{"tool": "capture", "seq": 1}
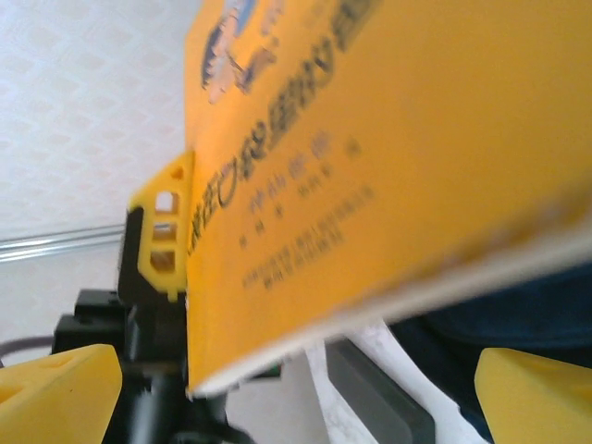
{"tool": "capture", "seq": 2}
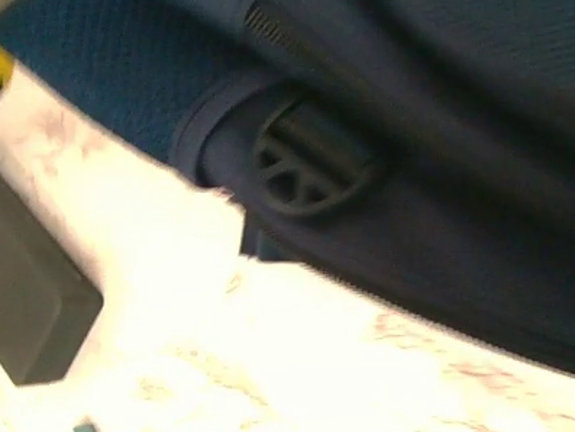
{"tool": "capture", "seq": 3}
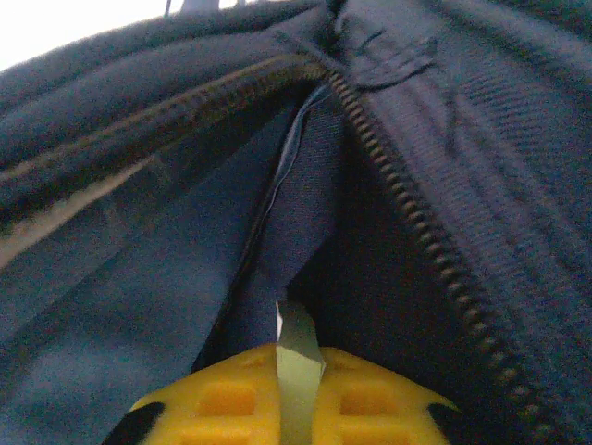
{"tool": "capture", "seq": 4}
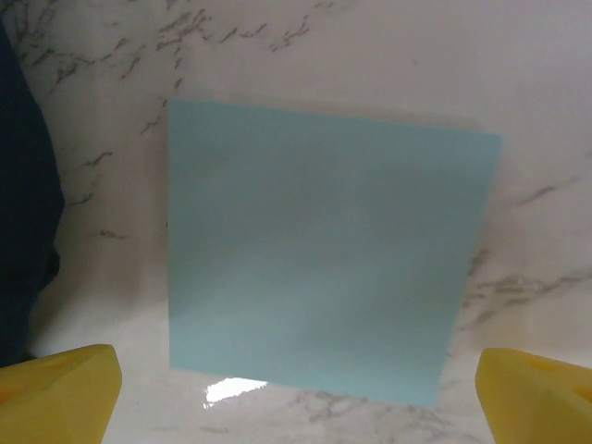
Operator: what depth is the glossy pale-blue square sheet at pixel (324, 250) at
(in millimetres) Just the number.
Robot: 98
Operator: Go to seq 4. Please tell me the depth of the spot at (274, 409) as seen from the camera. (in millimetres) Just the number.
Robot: 112
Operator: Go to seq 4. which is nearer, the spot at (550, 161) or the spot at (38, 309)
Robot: spot at (550, 161)
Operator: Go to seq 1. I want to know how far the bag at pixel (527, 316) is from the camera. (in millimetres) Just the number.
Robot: 176
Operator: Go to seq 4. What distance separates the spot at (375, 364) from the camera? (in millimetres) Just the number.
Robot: 105
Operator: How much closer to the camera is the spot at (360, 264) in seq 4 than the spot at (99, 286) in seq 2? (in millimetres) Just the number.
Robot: 251
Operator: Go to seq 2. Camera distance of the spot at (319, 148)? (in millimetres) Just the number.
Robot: 150
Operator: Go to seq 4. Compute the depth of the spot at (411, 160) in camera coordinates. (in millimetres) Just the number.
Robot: 90
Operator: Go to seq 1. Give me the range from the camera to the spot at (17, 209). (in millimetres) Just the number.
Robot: 596
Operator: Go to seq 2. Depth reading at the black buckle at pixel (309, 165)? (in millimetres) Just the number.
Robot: 149
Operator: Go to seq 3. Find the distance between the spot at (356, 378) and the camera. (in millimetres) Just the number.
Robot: 73
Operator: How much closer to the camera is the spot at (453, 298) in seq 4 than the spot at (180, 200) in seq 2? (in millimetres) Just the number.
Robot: 221
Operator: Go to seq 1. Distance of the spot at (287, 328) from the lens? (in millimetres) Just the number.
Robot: 83
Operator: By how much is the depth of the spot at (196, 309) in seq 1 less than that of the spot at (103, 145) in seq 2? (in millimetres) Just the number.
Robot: 231
